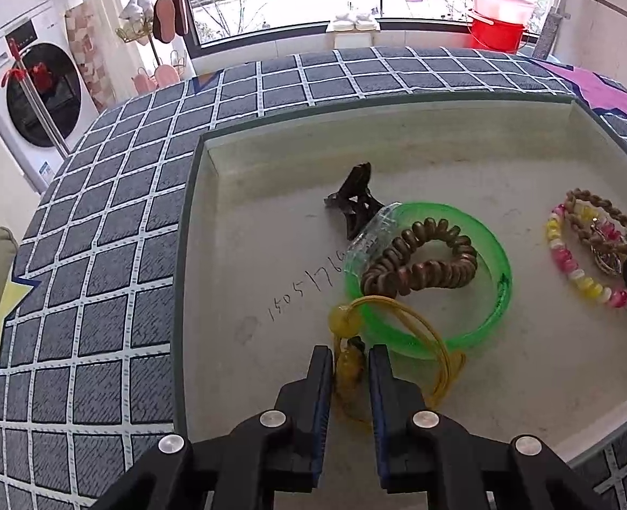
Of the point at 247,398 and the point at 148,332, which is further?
the point at 148,332

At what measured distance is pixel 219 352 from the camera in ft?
0.454

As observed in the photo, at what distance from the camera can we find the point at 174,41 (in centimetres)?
136.7

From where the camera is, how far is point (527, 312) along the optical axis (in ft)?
0.420

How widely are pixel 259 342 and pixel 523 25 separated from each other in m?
1.999

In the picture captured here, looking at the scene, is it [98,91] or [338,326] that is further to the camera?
[98,91]

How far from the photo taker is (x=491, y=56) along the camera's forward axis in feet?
1.009

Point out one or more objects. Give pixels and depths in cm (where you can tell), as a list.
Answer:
- yellow cord bracelet (418,328)
- shallow beige tray (456,145): 19.8 cm
- blue grid-pattern cloth (106,236): 19.8 cm
- black clip (356,199): 15.2 cm
- red bucket (499,19): 118.7 cm
- green bangle (493,296)

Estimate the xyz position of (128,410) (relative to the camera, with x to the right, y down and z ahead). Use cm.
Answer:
(-9.2, 7.2, 12.9)

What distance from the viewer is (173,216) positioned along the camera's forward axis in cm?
19.8

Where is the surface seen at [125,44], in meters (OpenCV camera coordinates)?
(-0.998, -1.078, 1.249)

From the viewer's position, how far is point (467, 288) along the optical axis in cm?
13.9

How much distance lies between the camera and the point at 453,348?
11.7 cm

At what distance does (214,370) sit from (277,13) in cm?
198.4

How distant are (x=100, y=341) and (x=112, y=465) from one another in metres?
0.068

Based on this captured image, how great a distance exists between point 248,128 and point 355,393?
0.519ft

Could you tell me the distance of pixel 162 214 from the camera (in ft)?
0.662

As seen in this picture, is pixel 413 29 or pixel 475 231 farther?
pixel 413 29
